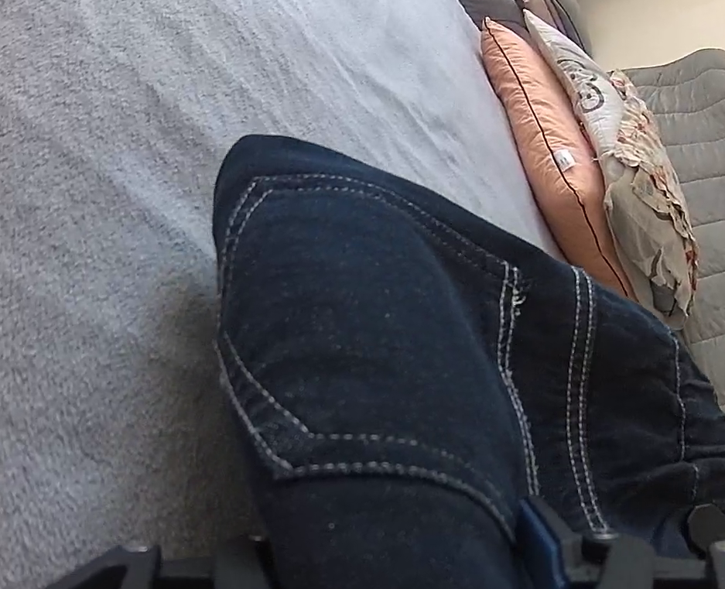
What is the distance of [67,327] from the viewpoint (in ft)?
0.500

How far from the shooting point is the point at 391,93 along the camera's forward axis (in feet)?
1.665

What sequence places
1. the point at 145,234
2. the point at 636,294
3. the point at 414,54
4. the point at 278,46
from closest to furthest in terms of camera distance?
the point at 145,234 → the point at 278,46 → the point at 414,54 → the point at 636,294

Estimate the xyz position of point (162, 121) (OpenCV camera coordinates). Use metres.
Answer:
(-0.085, -0.074, 0.227)

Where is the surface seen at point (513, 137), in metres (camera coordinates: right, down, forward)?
(0.263, -0.288, 0.991)

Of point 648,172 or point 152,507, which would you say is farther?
point 648,172

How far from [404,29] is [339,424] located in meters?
0.672

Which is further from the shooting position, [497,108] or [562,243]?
[497,108]

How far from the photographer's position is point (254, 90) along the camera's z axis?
0.301 metres

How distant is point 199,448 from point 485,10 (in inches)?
69.50

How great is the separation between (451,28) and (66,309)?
1.058m

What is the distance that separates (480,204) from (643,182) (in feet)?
1.215

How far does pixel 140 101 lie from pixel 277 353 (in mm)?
148

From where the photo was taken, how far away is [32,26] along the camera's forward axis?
17.9cm

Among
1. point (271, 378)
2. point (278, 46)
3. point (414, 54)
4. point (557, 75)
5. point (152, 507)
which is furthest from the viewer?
point (557, 75)

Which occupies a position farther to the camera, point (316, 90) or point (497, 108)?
point (497, 108)

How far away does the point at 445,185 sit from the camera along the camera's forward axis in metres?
0.516

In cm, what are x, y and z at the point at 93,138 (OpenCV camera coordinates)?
(-9.8, -5.8, 18.9)

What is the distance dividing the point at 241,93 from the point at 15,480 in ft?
0.744

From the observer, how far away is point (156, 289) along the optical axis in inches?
7.40

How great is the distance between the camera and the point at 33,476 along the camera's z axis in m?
0.124

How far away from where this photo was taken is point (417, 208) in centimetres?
18.7

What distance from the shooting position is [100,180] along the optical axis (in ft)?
0.608
